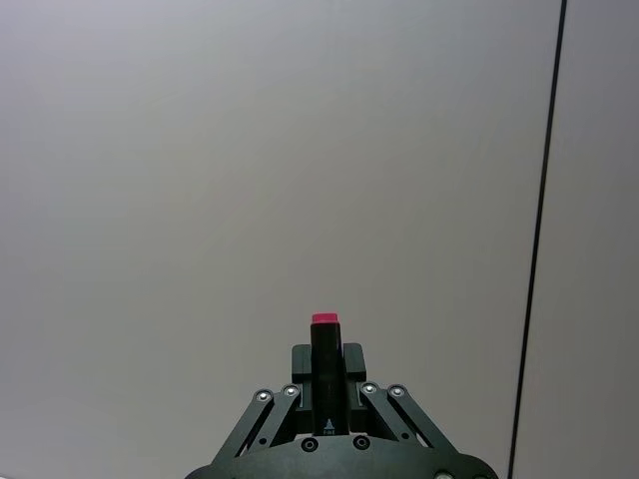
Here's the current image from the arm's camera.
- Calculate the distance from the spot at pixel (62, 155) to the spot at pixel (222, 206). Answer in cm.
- Approximately 19.5 cm.
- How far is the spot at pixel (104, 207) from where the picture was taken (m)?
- Approximately 0.436 m.
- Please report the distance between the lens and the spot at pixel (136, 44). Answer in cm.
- Approximately 40.6 cm.
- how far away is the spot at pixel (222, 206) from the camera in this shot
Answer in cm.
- Approximately 42.4 cm.
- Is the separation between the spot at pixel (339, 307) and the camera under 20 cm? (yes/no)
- No.
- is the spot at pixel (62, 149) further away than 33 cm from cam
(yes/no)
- Yes.
